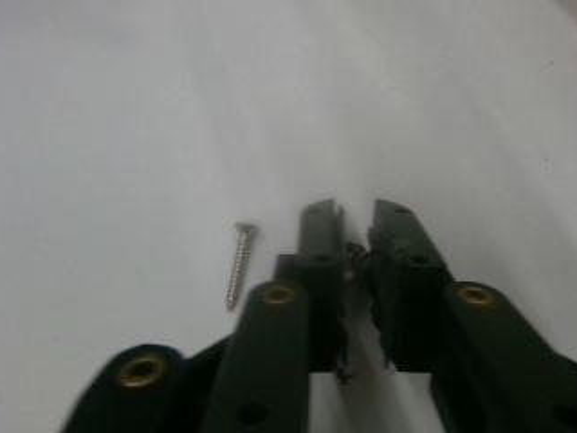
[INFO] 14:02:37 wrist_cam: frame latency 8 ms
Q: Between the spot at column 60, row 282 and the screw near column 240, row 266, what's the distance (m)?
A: 0.052m
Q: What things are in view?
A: A black gripper with brass-coloured fittings and a silver screw lie over a white surface.
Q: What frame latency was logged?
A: 8 ms
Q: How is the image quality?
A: Soft, slightly blurry and grainy
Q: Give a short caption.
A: Gripper beside a small screw on white
